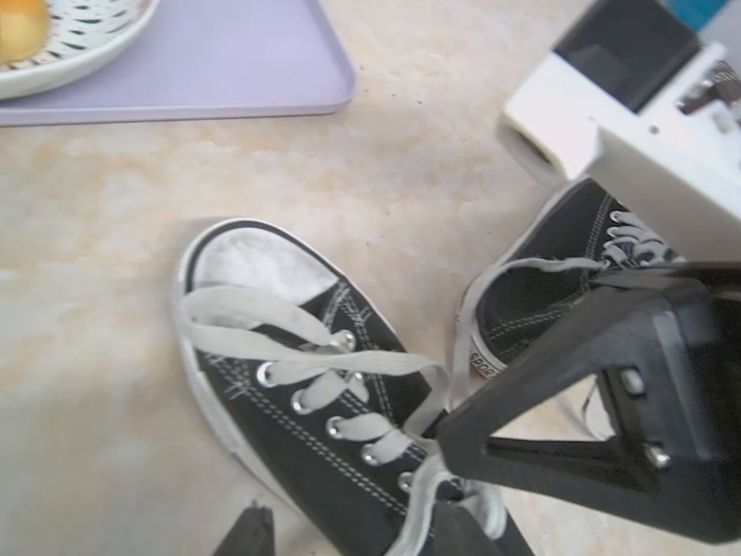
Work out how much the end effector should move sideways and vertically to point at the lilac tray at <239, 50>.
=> You'd go 70 millimeters left and 97 millimeters up.
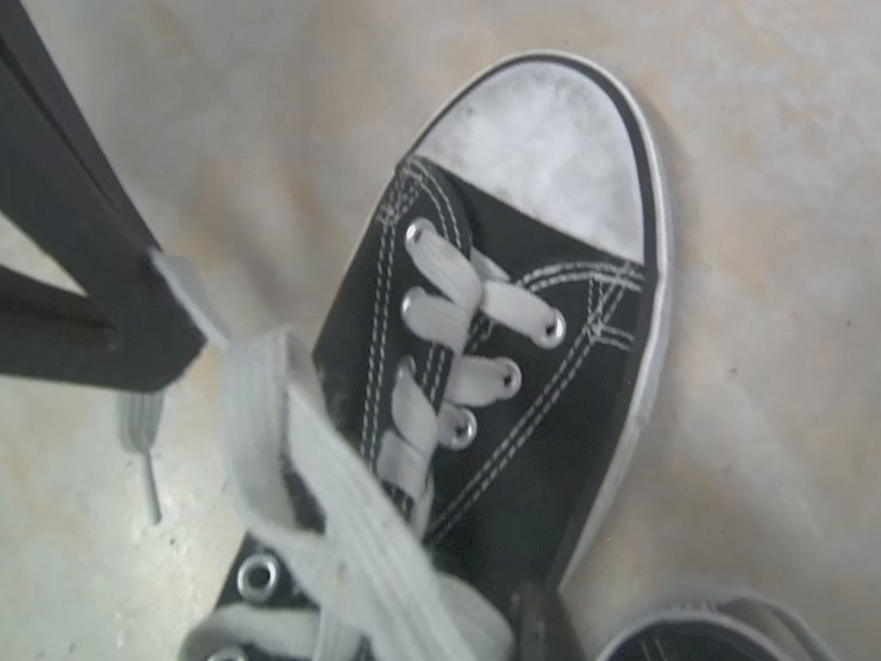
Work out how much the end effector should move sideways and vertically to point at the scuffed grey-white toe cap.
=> You'd go 5 millimeters right and 41 millimeters up.
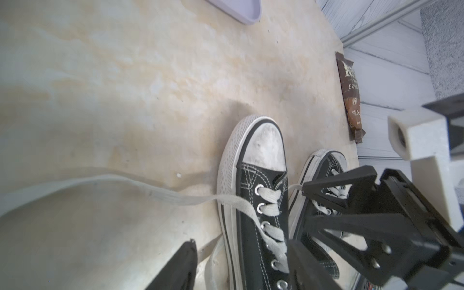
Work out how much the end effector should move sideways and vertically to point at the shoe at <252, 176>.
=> You'd go 13 millimeters right and 7 millimeters up.
